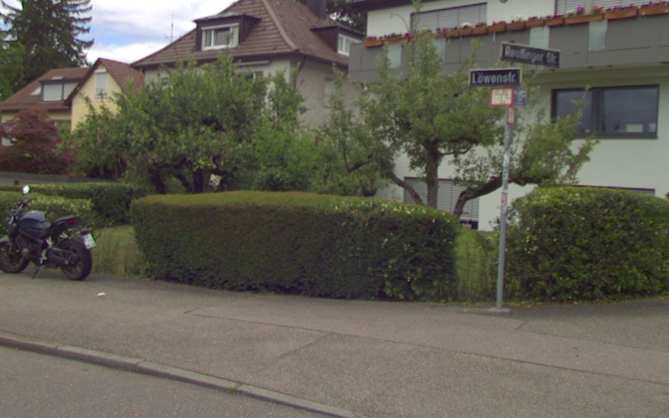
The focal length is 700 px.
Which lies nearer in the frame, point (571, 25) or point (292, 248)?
point (292, 248)

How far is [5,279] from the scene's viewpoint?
33.2ft

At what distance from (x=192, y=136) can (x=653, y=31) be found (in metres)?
12.4

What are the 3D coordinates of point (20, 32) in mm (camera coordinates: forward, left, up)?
(74421, 35564, 19343)

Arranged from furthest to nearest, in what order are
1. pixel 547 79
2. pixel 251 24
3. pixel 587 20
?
pixel 251 24 → pixel 547 79 → pixel 587 20

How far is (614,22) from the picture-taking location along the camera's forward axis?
18.8 m

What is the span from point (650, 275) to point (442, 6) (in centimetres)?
1637

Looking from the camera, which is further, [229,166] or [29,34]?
[29,34]

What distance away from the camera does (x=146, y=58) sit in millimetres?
36082

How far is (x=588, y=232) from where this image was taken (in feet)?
27.8

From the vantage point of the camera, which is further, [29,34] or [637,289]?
[29,34]

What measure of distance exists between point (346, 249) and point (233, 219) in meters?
1.59

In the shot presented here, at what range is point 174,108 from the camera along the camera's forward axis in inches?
487

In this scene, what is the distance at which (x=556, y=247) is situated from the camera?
868 centimetres

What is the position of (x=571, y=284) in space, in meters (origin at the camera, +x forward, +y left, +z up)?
(8.52, -2.63, -0.81)

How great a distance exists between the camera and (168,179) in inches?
566

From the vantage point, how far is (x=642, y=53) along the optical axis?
18.4 meters

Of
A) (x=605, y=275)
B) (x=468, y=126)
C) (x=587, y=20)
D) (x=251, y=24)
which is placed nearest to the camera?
(x=605, y=275)

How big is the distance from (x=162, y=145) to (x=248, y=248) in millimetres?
4162

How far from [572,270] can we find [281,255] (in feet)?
11.1

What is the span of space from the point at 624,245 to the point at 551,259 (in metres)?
0.83

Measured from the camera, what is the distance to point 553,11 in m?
21.2

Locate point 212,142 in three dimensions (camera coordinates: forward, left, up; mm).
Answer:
(13626, 2434, 1278)
